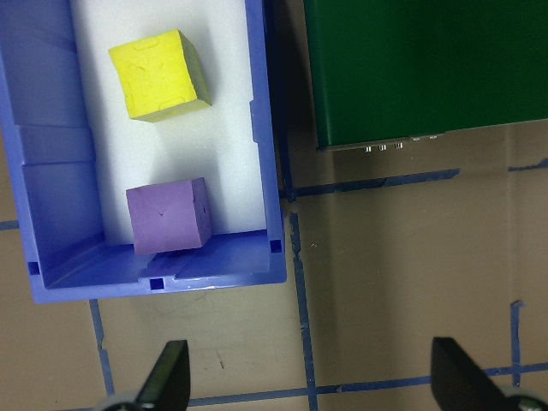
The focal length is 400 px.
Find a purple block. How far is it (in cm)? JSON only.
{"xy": [169, 217], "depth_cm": 34.7}
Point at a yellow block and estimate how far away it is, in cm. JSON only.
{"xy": [158, 75], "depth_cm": 32.8}
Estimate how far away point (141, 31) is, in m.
0.38
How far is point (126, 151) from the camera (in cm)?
39.8
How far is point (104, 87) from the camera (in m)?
0.39
